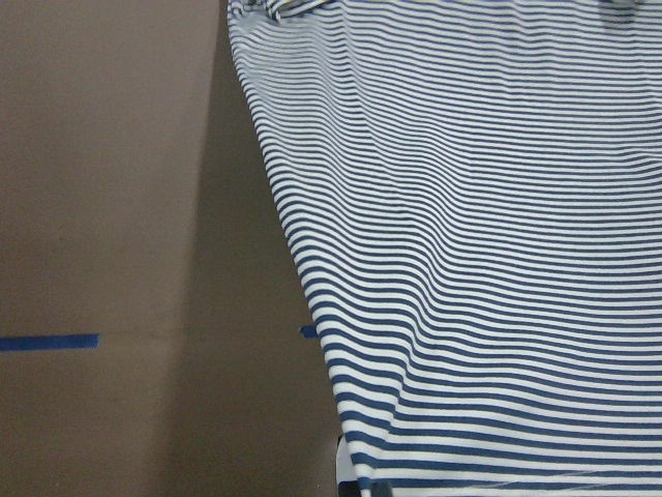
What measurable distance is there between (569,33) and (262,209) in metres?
0.342

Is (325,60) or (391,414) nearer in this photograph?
(391,414)

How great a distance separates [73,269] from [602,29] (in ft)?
1.735

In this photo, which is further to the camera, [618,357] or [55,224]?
[55,224]

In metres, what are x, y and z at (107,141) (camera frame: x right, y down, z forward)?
(-0.174, -0.085, 0.372)

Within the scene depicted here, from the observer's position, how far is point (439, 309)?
29.4cm

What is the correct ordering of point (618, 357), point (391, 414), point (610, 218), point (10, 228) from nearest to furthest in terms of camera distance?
point (391, 414), point (618, 357), point (10, 228), point (610, 218)

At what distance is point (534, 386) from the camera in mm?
269

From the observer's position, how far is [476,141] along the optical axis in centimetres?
40.5

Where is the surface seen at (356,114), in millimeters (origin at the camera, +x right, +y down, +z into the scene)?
(19, -104, 367)

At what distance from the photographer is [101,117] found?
37.2 cm

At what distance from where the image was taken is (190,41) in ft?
1.255

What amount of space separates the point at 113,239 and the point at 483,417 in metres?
0.293

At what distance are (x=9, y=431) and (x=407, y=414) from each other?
0.310 metres

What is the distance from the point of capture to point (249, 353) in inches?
15.44

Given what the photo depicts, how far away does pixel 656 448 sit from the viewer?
0.254 meters

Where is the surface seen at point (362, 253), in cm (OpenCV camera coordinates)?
(1.8, 0.1, 28.3)

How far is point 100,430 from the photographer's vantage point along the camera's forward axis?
0.372 metres

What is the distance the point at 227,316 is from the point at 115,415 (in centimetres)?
11.3

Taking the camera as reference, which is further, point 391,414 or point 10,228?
point 10,228

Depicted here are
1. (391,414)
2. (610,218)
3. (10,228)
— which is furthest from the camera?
(610,218)

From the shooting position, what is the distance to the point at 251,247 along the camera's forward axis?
0.392 meters

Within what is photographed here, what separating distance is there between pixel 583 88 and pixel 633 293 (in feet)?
0.677
